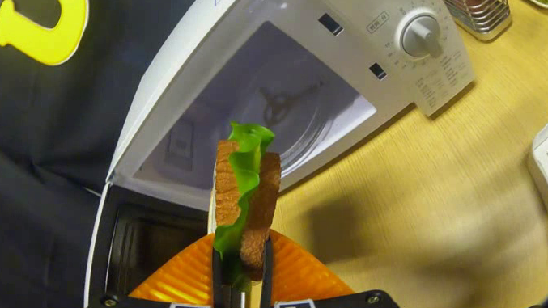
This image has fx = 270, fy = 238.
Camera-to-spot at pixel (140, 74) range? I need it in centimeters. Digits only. 51.1
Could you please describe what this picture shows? A gripper with orange fingers holds a toy-like sandwich of brown bread and green lettuce in front of a white microwave-like appliance on a yellowish table.
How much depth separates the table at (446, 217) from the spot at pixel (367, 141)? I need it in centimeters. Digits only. 11.7
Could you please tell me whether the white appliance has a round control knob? Yes, it has a round control knob.
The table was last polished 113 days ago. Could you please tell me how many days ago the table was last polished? It was last polished 113 days ago.
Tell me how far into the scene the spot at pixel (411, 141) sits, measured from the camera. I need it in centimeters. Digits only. 29.6
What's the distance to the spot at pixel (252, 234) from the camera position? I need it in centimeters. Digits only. 12.4
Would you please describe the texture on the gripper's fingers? The gripper's fingers have a ribbed texture.
